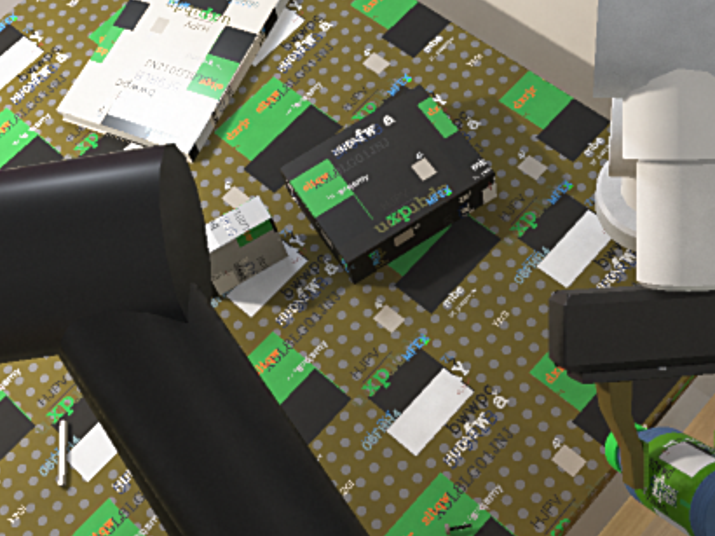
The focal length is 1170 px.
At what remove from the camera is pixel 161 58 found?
49.89 inches

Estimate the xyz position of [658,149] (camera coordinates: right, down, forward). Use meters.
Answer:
(0.152, -0.060, 0.589)

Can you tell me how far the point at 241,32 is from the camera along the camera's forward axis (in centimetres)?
126.8

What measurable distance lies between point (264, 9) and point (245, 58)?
0.066 metres

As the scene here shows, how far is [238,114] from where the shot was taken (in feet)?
4.074

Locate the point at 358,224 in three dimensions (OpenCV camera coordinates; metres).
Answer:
(0.001, -0.041, 1.105)

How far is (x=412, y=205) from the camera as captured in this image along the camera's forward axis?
1.106 metres

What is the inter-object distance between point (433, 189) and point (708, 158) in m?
0.538

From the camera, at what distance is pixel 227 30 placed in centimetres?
127.2

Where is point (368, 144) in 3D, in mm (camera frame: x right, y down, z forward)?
(11, -121, 1145)

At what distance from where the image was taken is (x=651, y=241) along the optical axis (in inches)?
23.85

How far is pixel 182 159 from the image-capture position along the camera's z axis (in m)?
0.624

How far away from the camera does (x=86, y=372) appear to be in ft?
1.922

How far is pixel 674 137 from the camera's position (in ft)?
1.915

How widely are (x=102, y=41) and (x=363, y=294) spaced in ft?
1.478
